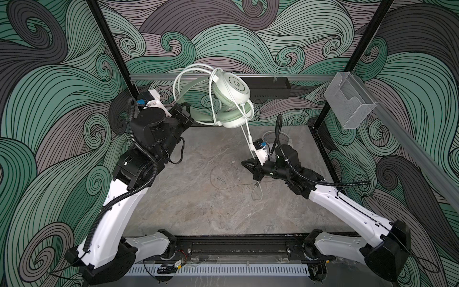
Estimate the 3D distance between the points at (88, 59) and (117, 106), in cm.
24.5
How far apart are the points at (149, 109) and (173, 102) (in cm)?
80.5
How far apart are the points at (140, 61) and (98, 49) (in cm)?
19.0
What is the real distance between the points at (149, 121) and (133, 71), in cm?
80.1
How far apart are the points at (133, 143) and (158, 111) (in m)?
0.087
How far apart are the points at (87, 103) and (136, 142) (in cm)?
53.0
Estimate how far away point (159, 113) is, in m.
0.369
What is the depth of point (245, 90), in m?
0.460
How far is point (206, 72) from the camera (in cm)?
44.3
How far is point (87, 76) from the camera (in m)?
0.713
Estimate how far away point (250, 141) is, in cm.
48.0
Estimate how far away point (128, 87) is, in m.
1.012
